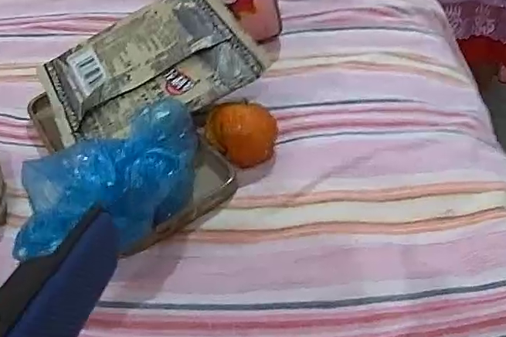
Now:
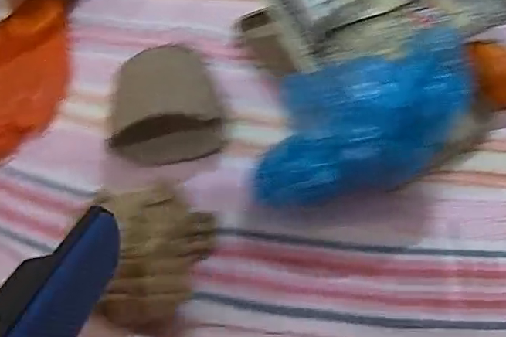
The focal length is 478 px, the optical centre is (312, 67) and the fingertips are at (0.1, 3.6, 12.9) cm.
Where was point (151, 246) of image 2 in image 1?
out of view
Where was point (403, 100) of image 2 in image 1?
[114, 177]
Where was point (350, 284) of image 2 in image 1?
out of view
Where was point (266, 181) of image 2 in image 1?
[19, 251]
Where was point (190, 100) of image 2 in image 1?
out of view
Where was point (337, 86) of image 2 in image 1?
[65, 168]
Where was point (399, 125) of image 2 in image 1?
[112, 200]
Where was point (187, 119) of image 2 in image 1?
out of view
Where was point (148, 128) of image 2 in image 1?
out of view
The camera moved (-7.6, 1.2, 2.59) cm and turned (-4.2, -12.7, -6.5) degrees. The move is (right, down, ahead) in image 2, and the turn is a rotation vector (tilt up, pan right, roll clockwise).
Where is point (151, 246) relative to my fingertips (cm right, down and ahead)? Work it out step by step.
Same point in image 1: out of view, so can't triangulate
Depth: about 13.0 cm
Right of the camera: about -4.8 cm
Down from the camera: about 5.3 cm
Offset = (right, down, depth) - fingertips = (-4.8, 5.3, 13.0) - (0.1, 3.6, 12.9) = (-4.9, 1.7, 0.1) cm
Between the fingers? maybe
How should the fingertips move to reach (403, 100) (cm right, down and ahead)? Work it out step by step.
Same point in image 1: (114, 177)
Lens distortion: too large to triangulate
Depth: about 16.8 cm
Right of the camera = (x - centre x) * depth / focal length = (403 - 312) * 16.8 / 478 = 3.2 cm
Down from the camera = (y - centre y) * depth / focal length = (100 - 67) * 16.8 / 478 = 1.2 cm
Offset = (right, down, depth) - fingertips = (3.2, 1.2, 16.8) - (0.1, 3.6, 12.9) = (3.1, -2.4, 3.9) cm
Between the fingers? no
